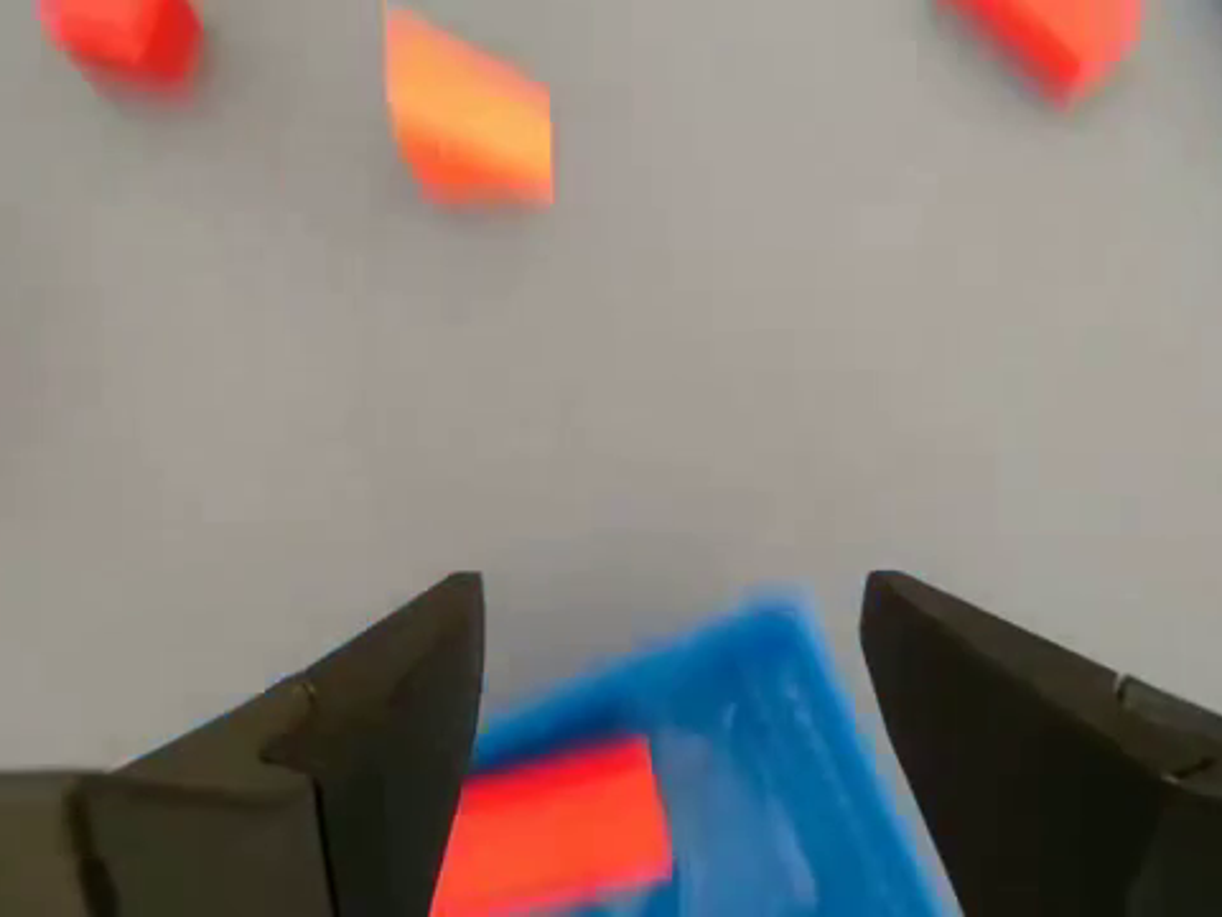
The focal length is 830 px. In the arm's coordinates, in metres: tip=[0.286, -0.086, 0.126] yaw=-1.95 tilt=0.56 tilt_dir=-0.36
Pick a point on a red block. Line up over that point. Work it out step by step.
Red block: pixel (551, 821)
Where the gripper would land: (635, 617)
Gap right in the picture ≈ -0.022 m
Gap up in the picture ≈ -0.048 m
Picture right, in the arm's axes = (cos(yaw), sin(yaw)) = (cos(-1.95), sin(-1.95)) = (-0.370, -0.929)
Picture up, in the arm's axes = (-sin(yaw), cos(yaw)) = (0.929, -0.370)
Move = gap right * picture right + gap up * picture up = -0.022 * (-0.370, -0.929) + (-0.048) * (0.929, -0.370) = (-0.036, 0.038) m
Target = tip + move = (0.286, -0.086) + (-0.036, 0.038) = (0.250, -0.048) m
Length of the move = sqrt((-0.036)^2 + 0.038^2) = 0.052 m
Already lined up (within 0.02 m)? 0.052 >= 0.02, so no
